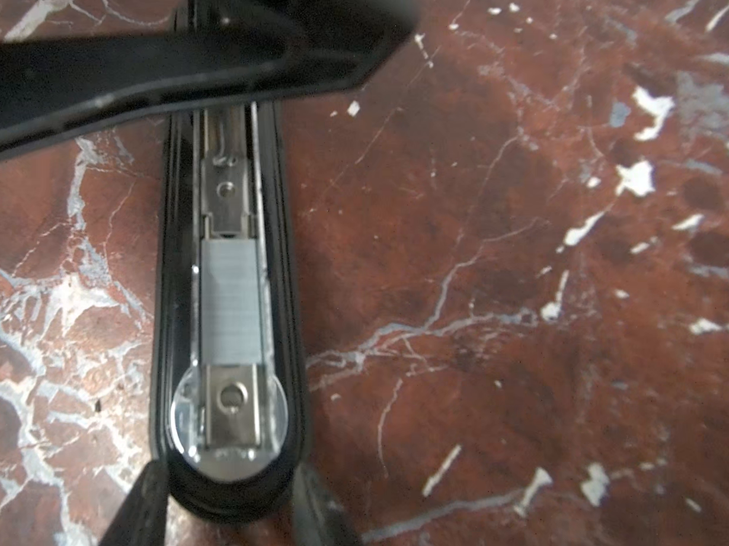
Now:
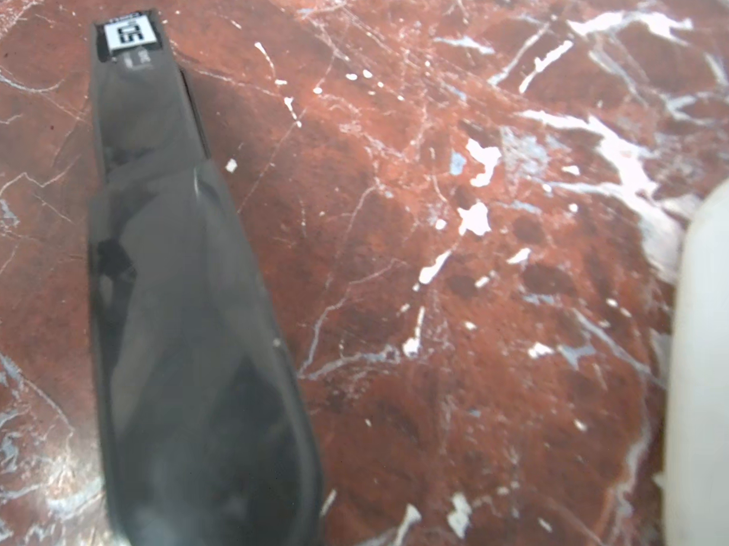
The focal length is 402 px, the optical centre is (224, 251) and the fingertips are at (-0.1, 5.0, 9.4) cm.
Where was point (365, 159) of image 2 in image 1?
[507, 105]
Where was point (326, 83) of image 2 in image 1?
[464, 18]
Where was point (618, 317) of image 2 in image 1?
out of view
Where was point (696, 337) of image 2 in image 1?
out of view
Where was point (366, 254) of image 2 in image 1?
[504, 211]
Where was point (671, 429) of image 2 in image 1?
out of view
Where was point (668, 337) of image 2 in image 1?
out of view
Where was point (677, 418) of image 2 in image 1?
out of view
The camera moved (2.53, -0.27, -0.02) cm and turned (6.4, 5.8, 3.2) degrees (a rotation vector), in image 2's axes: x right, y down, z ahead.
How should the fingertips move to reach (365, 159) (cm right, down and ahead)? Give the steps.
Match in image 1: (507, 105)
Lens distortion: small
Without the rotation = (507, 105) rotated by (-6.4, -5.8, -3.2) degrees = (436, 148)
Shift in x = 436 - 365 = 71 px
Pixels from centre = 436 - 224 = 212 px
Depth = (focal length · move right - pixels from centre · move ahead) / shift = (402 · 2.53 - 212 · (-0.02)) / 71 = (1017.06 - (-4.24)) / 71 = 1021.3 / 71 = 14.4 cm
Right of the camera ≈ 5.0 cm
Down from the camera ≈ -3.1 cm
Offset = (right, down, depth) - fingertips = (5.0, -3.1, 14.4) - (-0.1, 5.0, 9.4) = (5.1, -8.1, 5.0) cm
Is that point where the fingertips would close? no
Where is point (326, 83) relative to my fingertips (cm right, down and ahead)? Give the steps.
Match in image 1: (464, 18)
Lens distortion: small
Without the rotation = (464, 18) rotated by (-6.4, -5.8, -3.2) degrees = (390, 74)
Shift in x = 390 - 326 = 64 px
Pixels from centre = 390 - 224 = 166 px
Depth = (focal length · move right - pixels from centre · move ahead) / shift = (402 · 2.53 - 166 · (-0.02)) / 64 = (1017.06 - (-3.32)) / 64 = 1020.38 / 64 = 15.9 cm
Right of the camera ≈ 4.0 cm
Down from the camera ≈ -6.2 cm
Offset = (right, down, depth) - fingertips = (4.0, -6.2, 15.9) - (-0.1, 5.0, 9.4) = (4.1, -11.2, 6.5) cm
Is that point where the fingertips would close? no
